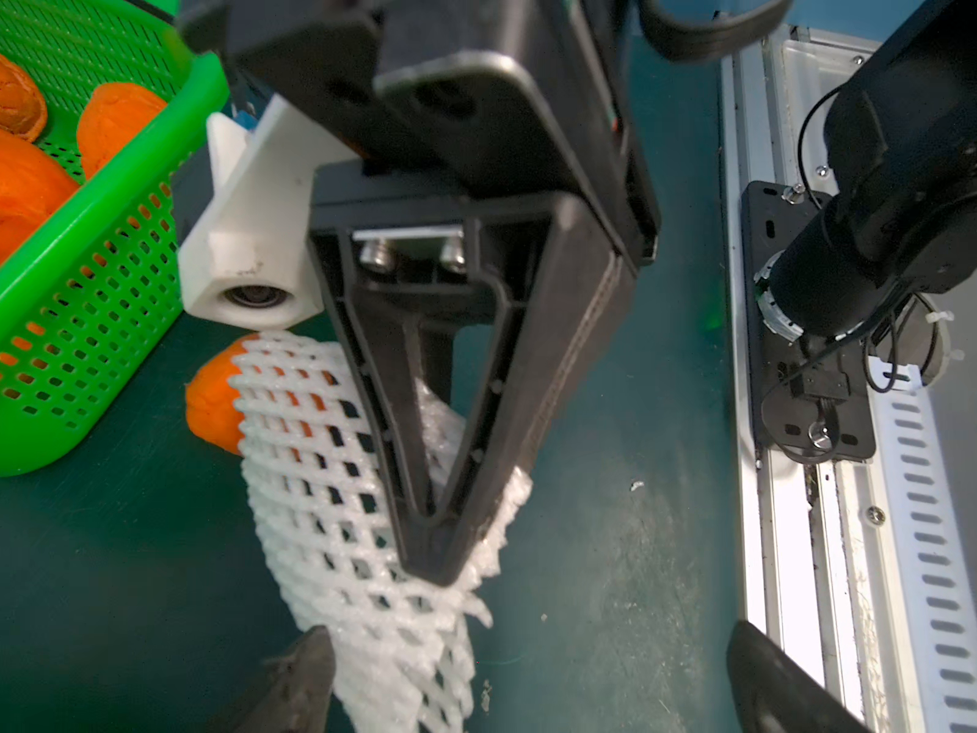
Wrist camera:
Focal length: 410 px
Determine the displacement, expressed in the gripper frame, that brings the fingertips to the green perforated basket at (x=59, y=327). Answer in mm.

Left 199 millimetres / up 34 millimetres / forward 105 millimetres

